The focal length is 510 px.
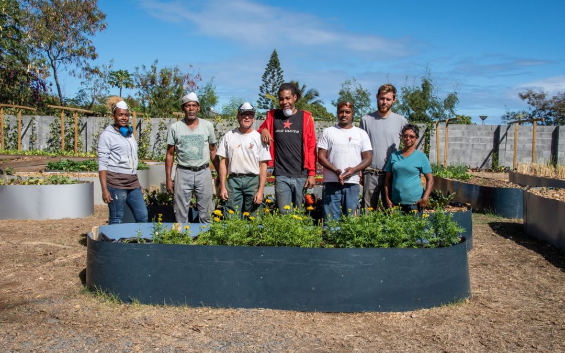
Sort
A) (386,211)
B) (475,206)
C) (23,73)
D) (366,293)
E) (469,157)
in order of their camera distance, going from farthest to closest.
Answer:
(23,73), (469,157), (475,206), (386,211), (366,293)

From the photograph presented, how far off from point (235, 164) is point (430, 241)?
201 centimetres

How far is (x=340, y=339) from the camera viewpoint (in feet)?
10.6

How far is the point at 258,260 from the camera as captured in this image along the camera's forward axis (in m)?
3.62

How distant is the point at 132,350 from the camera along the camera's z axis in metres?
3.02

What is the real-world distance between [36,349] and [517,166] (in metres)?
15.0

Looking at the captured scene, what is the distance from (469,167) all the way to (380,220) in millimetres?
13018

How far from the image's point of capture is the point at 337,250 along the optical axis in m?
3.59

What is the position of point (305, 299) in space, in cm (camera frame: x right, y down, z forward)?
(16, 88, 360)

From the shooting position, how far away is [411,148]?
5039 millimetres

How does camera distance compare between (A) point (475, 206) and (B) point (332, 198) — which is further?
(A) point (475, 206)

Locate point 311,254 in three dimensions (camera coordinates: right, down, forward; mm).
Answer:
(206, 557, 3598)

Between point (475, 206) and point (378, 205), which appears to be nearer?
point (378, 205)

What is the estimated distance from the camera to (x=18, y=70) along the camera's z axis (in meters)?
21.6

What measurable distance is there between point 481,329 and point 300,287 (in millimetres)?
1250

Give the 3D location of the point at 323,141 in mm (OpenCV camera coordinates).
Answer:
(396, -342, 4945)

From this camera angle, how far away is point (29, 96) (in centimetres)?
2370

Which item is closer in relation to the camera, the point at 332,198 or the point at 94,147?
the point at 332,198

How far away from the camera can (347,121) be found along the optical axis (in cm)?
489

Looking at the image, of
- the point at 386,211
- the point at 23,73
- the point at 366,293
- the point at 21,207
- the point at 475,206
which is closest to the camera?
the point at 366,293

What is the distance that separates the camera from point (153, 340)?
10.4ft

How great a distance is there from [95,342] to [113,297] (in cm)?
65

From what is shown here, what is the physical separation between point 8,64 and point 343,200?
20.6 m
